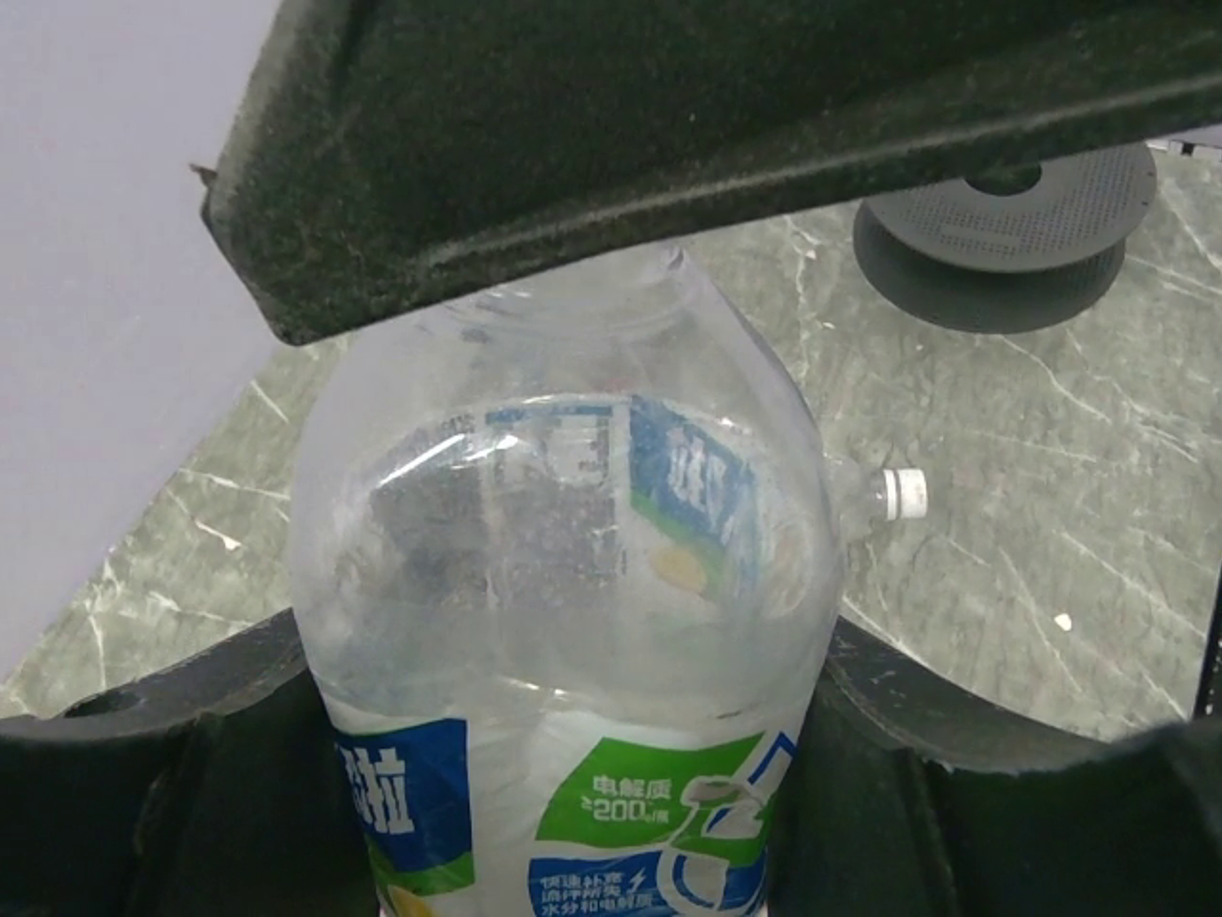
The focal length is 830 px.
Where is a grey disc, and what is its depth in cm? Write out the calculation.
Position in the image: (1007, 220)
Edge pixels: (903, 245), (1153, 193)
Apparent span = √((1153 − 903)² + (245 − 193)²) = 255 px
Real span ≈ 17.2 cm
Distance from the camera = focal length × real span ÷ apparent span = 830 × 17.2 ÷ 255 = 56.0 cm
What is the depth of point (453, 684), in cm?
8.0
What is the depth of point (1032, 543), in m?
0.513
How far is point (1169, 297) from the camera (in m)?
0.590
